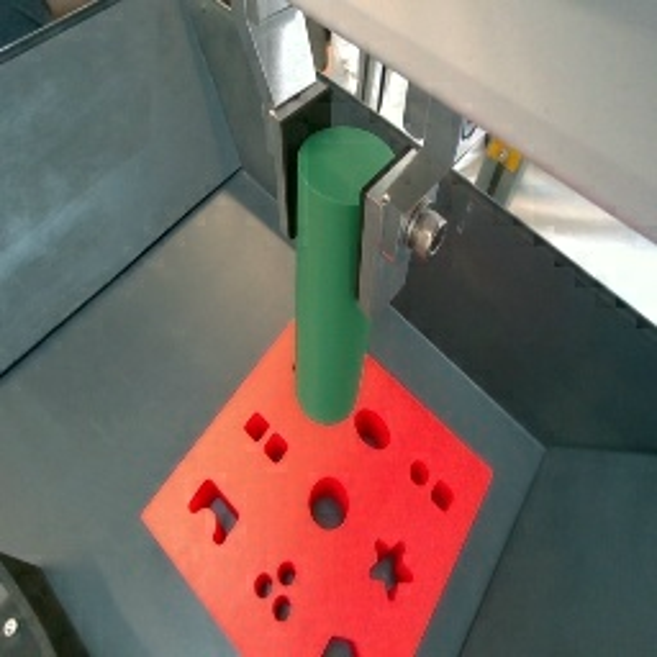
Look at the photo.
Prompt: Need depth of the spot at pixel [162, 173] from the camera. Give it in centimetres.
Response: 53.2

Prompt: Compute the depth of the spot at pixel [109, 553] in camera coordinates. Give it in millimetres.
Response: 380

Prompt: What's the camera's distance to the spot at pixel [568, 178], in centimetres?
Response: 6.6

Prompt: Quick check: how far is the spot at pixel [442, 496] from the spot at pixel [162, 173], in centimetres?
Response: 45.4

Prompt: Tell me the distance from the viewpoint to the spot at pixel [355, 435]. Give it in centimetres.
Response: 38.6

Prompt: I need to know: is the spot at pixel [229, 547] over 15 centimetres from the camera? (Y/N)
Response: Y.

